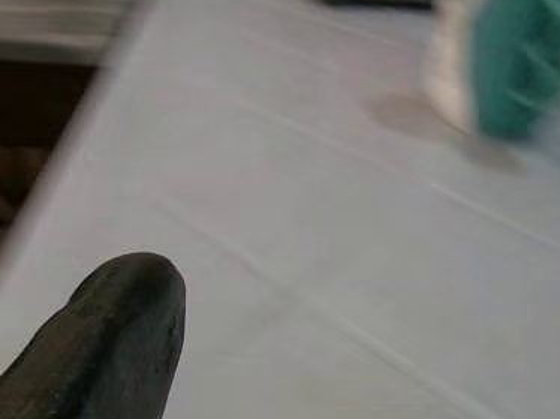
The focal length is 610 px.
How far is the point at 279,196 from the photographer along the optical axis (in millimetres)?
264

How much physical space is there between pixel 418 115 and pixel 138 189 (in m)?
0.181

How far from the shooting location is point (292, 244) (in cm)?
23.2

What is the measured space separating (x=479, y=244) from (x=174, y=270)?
6.81 inches

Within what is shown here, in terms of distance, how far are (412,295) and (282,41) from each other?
32.3 cm

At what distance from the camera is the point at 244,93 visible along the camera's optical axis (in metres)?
0.375

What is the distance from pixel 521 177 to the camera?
30.1cm

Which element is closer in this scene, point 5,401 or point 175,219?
point 5,401

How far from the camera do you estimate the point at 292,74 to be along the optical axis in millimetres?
415

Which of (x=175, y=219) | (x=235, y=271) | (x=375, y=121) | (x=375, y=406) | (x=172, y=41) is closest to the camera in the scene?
(x=375, y=406)

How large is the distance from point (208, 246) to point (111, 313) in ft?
0.493

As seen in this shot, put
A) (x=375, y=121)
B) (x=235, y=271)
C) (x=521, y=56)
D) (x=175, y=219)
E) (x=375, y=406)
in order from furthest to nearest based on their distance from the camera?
(x=375, y=121)
(x=521, y=56)
(x=175, y=219)
(x=235, y=271)
(x=375, y=406)

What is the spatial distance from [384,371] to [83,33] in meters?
0.359

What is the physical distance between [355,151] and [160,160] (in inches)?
3.81

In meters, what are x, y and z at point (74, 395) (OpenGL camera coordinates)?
(-0.021, -0.019, -0.063)

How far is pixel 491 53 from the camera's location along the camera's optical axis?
30.7 centimetres

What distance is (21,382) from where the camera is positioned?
0.217 feet

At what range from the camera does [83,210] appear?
0.804 feet

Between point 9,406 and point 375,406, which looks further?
point 375,406

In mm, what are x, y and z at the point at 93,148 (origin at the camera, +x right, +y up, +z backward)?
(-86, 28, -294)

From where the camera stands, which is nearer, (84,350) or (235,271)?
(84,350)

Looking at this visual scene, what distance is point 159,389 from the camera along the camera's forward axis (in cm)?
9.0

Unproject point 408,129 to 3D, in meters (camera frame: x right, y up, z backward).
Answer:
(0.074, 0.046, -0.345)
